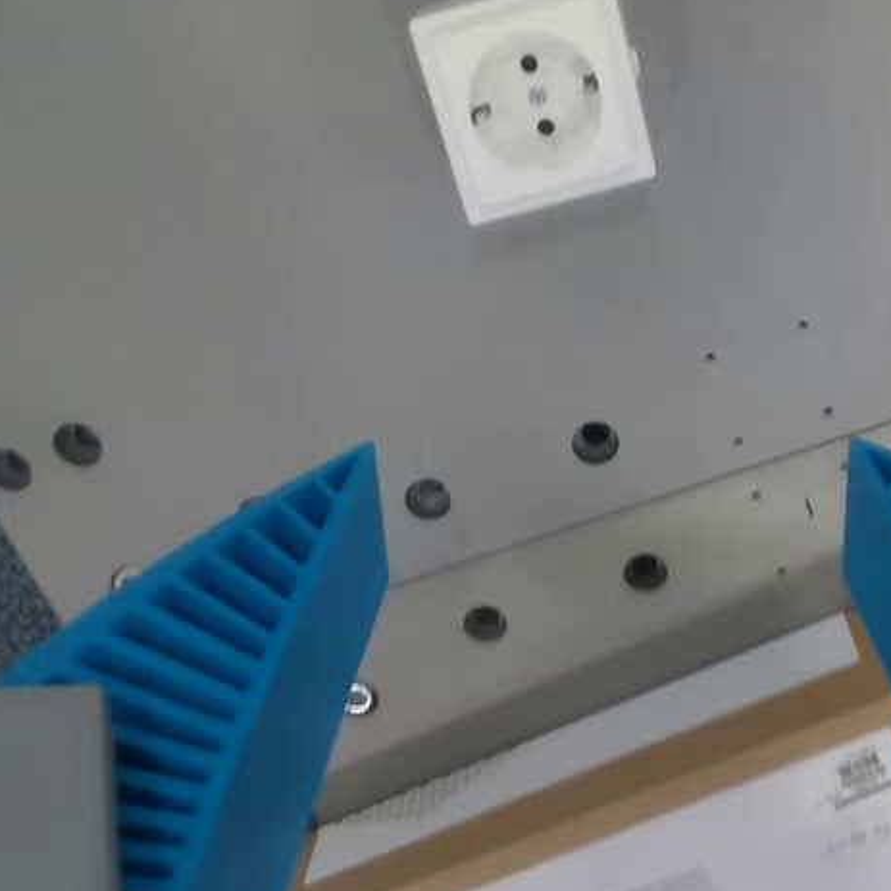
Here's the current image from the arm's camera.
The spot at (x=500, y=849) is 6.3 cm above the table.
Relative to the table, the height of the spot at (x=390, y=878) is 5.5 cm.
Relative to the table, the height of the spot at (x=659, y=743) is 3.9 cm.
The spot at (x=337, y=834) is 1.5 cm above the table.
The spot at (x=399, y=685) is 0.0 cm above the table.
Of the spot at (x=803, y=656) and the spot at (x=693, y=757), the spot at (x=693, y=757) is higher.
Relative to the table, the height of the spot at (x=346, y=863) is 3.6 cm.
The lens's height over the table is 41.3 cm.
